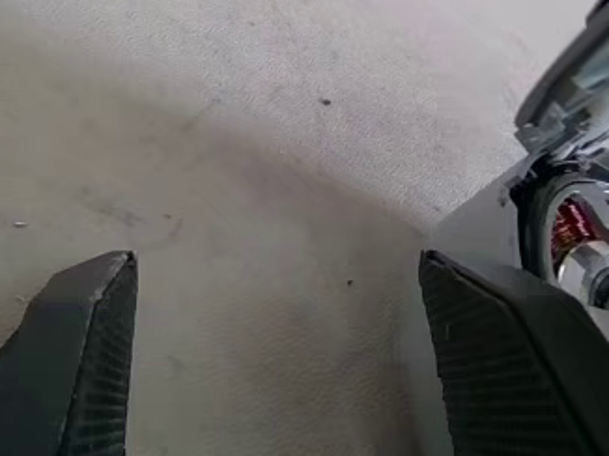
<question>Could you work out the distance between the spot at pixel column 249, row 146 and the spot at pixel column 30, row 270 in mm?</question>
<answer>58 mm</answer>
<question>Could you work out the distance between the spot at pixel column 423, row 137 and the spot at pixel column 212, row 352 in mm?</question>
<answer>94 mm</answer>
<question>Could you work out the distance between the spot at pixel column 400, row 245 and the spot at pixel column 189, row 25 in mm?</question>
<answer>68 mm</answer>
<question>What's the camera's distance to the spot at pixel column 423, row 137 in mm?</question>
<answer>184 mm</answer>
